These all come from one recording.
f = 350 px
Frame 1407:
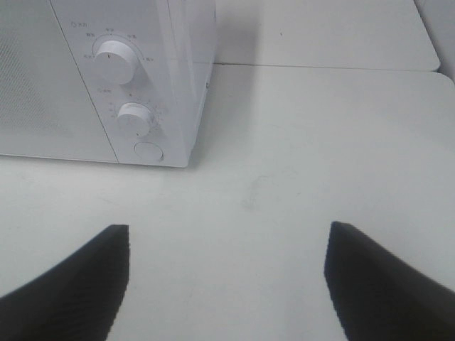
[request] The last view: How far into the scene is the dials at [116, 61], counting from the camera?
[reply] 31.4 centimeters.
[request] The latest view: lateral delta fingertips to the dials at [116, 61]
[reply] Left 9.3 centimeters.
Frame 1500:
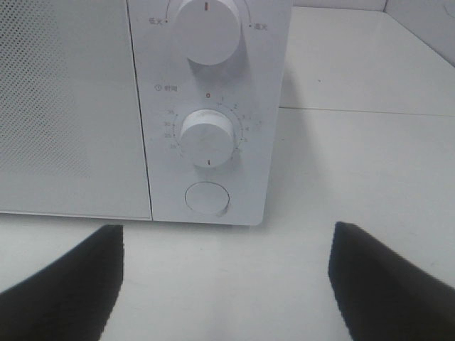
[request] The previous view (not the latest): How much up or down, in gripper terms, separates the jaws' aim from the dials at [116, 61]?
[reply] Up 3.9 centimeters.
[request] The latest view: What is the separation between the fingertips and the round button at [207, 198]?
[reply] 16.0 centimeters.
